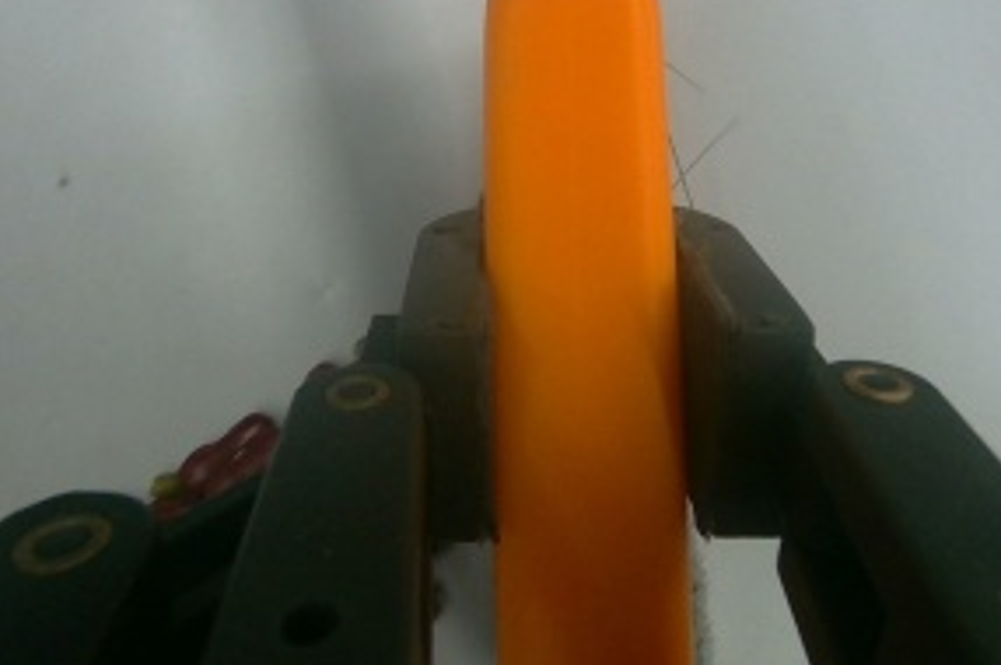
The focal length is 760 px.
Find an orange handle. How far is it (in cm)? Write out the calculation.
Pixel: (572, 215)
Edges: (491, 288), (673, 279)
Apparent size = √((673 − 491)² + (288 − 279)²) = 182 px
Actual size ≈ 2.0 cm
Distance from the camera = focal length × actual size / apparent size = 760 × 2.0 / 182 = 8.4 cm
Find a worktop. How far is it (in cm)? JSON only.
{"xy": [40, 127], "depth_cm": 12.8}
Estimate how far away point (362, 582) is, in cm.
5.1
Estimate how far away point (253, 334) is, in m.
0.132
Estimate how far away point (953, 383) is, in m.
0.175
